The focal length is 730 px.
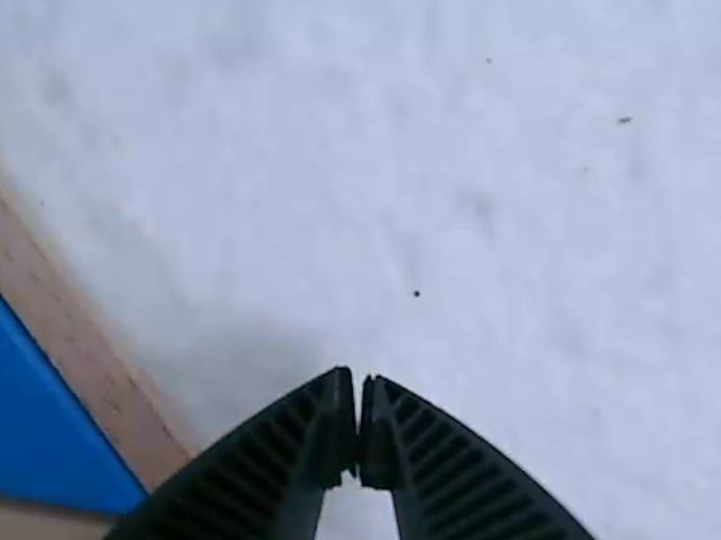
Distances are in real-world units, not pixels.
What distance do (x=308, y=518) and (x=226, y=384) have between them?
4.3 cm

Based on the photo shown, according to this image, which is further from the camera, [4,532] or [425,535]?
[4,532]

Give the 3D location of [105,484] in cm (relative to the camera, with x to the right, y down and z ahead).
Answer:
(-4.7, 4.0, 13.7)

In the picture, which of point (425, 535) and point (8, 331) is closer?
point (425, 535)

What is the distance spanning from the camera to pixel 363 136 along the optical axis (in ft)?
0.473

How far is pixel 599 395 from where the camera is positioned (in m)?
0.142

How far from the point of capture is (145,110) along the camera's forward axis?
0.478 ft

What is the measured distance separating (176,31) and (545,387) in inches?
3.93

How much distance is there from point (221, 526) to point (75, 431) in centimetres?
5.5

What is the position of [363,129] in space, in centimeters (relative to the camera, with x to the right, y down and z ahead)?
(0.1, -2.7, 14.4)

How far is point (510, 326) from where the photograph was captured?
142 millimetres

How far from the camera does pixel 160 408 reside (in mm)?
140

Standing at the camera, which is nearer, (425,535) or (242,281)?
(425,535)

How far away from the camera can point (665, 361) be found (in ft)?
0.464

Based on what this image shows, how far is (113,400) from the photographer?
0.137 m

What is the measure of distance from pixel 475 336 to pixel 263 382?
43 millimetres

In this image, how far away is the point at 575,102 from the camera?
143 millimetres

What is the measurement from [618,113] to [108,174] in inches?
3.93

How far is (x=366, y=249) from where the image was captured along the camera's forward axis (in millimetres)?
144

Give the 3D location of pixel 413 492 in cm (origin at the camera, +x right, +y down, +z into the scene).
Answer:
(0.7, 3.1, 10.0)
